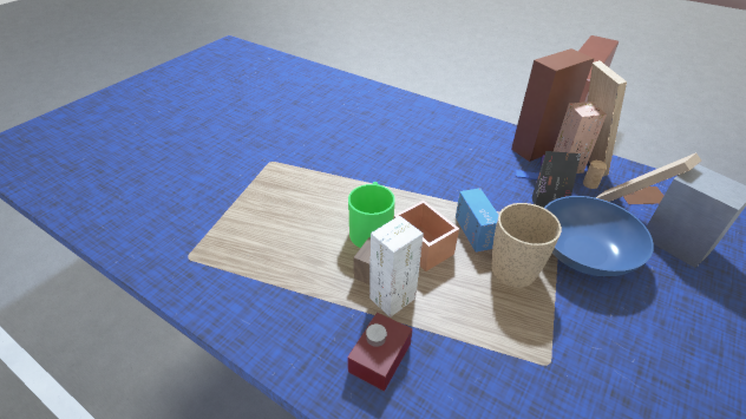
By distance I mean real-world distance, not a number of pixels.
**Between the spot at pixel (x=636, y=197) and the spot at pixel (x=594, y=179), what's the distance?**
0.09 m

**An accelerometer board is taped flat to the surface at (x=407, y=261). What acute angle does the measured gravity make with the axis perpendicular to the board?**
90 degrees

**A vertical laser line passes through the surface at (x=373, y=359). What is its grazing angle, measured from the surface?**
90 degrees

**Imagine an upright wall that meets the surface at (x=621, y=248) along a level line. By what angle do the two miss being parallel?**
55 degrees

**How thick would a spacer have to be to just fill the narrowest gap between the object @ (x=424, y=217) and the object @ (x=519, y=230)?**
0.06 m

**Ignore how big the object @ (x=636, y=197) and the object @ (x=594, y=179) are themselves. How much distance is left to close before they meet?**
0.04 m

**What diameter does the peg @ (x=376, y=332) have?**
0.03 m

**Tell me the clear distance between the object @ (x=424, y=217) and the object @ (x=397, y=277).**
0.05 m

